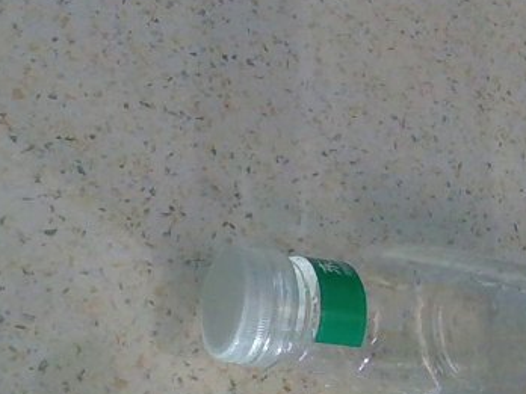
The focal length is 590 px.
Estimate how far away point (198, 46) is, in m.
0.255
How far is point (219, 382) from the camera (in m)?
0.225
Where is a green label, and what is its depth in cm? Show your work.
Location: (340, 286)
Opposite edges: (334, 261), (344, 344)
Size in pixels = √((344 - 334)² + (344 - 261)²) = 84 px
Physical size ≈ 2.9 cm
Depth = focal length × physical size / size in pixels = 590 × 2.9 / 84 = 20.4 cm
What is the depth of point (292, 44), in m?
0.276
